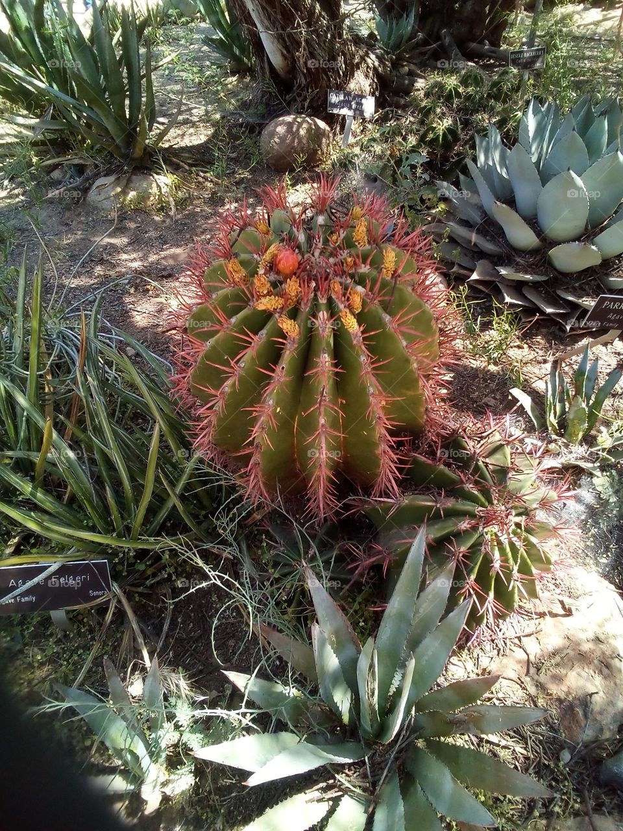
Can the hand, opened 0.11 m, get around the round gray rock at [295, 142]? no
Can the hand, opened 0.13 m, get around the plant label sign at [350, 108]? no
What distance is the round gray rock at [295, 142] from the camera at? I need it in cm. roughly 232.6 cm
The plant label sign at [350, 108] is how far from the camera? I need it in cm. roughly 207.2 cm
